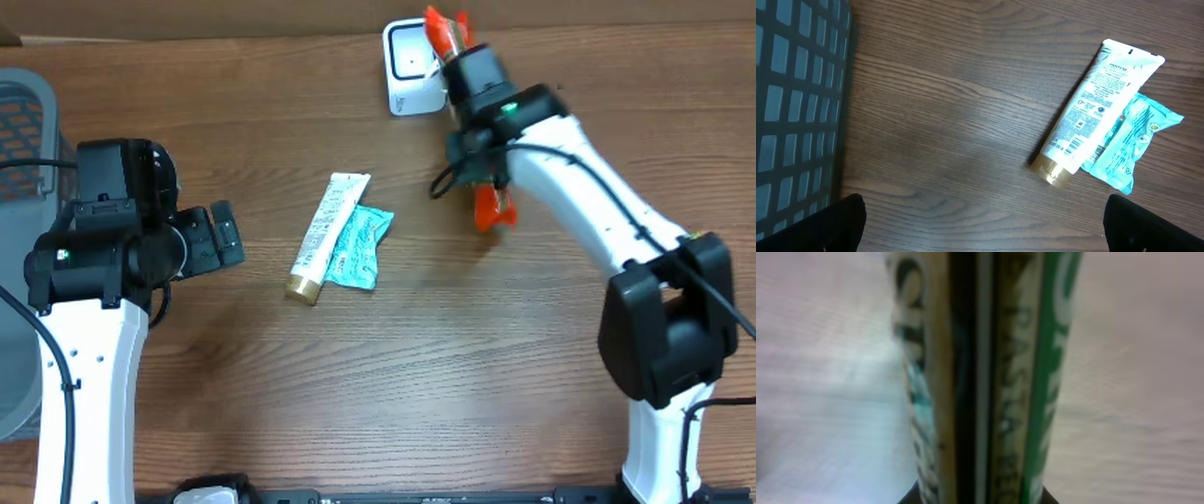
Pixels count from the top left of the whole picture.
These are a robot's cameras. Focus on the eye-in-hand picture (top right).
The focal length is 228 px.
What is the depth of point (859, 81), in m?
0.306
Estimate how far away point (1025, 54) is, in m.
0.315
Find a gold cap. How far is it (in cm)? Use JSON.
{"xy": [1051, 170], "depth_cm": 27.2}
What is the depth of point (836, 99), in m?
0.257
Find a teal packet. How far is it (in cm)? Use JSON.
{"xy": [1130, 143], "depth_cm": 28.2}
